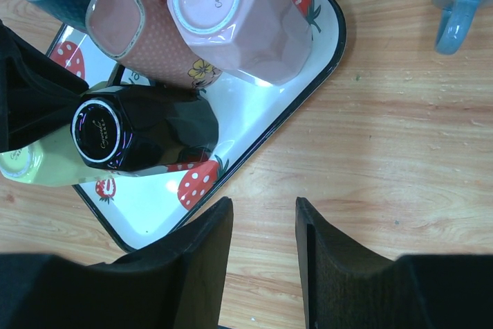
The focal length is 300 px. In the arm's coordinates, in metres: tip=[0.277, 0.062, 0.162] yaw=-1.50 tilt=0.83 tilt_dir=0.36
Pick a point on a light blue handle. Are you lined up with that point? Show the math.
Light blue handle: at (455, 23)
Spot straight below the gripper: (315, 172)
Error right in the image ≈ 0.098 m
Error up in the image ≈ 0.101 m
Image right, in the arm's axes = (cos(yaw), sin(yaw)) = (cos(-1.50), sin(-1.50)) = (0.071, -0.997)
Image up, in the arm's axes = (-sin(yaw), cos(yaw)) = (0.997, 0.071)
Move = error right × image right + error up × image up = 0.098 × (0.071, -0.997) + 0.101 × (0.997, 0.071) = (0.108, -0.091) m
New position = tip + move = (0.277, 0.062) + (0.108, -0.091) = (0.385, -0.029) m
Length of the move = √(0.108² + (-0.091)²) = 0.141 m
Lined up (within 0.02 m)? 0.141 ≥ 0.02, so no
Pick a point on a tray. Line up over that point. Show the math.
Tray: at (151, 208)
Spot straight below the gripper: (315, 172)
Error right in the image ≈ -0.197 m
Error up in the image ≈ -0.051 m
Image right, in the arm's axes = (cos(yaw), sin(yaw)) = (cos(-1.50), sin(-1.50)) = (0.071, -0.997)
Image up, in the arm's axes = (-sin(yaw), cos(yaw)) = (0.997, 0.071)
Move = error right × image right + error up × image up = -0.197 × (0.071, -0.997) + (-0.051) × (0.997, 0.071) = (-0.065, 0.193) m
New position = tip + move = (0.277, 0.062) + (-0.065, 0.193) = (0.212, 0.255) m
Length of the move = √((-0.065)² + 0.193²) = 0.204 m
Already lined up (within 0.02 m)? 0.204 ≥ 0.02, so no
